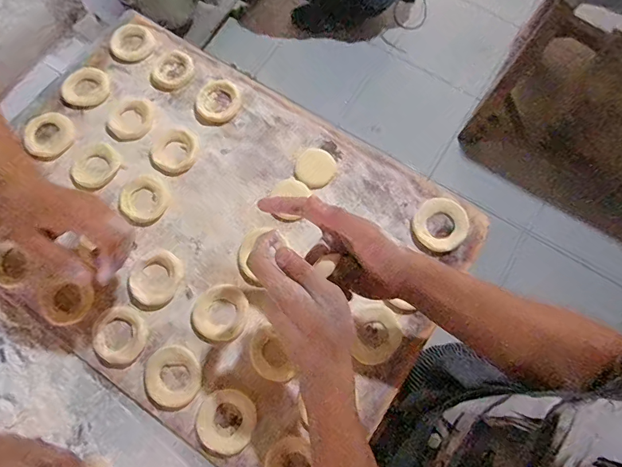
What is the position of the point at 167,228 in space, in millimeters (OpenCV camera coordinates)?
(-188, -7, 541)

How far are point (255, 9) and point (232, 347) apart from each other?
1591 millimetres

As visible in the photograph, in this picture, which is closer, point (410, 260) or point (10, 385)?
point (410, 260)

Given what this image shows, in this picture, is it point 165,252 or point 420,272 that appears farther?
point 165,252

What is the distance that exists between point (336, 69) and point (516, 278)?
1162 millimetres

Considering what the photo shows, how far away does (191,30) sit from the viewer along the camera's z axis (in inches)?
64.36

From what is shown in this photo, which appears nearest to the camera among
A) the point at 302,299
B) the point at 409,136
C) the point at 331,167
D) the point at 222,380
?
the point at 302,299

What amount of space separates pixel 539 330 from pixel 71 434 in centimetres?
51.9

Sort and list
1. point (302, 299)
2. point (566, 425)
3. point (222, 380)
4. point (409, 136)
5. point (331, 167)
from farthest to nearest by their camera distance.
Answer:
1. point (409, 136)
2. point (331, 167)
3. point (222, 380)
4. point (302, 299)
5. point (566, 425)

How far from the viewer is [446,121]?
1.89 m

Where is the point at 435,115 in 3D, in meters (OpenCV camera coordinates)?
(0.562, -0.533, 1.896)

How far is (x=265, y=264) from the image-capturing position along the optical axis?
0.37 m

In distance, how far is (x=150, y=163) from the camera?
1.852ft

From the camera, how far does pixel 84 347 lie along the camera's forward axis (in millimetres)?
501

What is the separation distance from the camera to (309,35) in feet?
5.78

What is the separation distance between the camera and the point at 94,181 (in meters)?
0.56

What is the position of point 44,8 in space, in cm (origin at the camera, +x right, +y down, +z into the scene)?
(-100.3, -84.6, 154.7)

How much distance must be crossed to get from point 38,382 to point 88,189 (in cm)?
24.6

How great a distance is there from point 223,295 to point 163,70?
344 millimetres

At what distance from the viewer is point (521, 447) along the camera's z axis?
0.31 meters

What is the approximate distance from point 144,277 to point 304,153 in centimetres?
26.4

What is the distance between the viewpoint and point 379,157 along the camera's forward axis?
565 mm

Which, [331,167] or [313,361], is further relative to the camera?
[331,167]
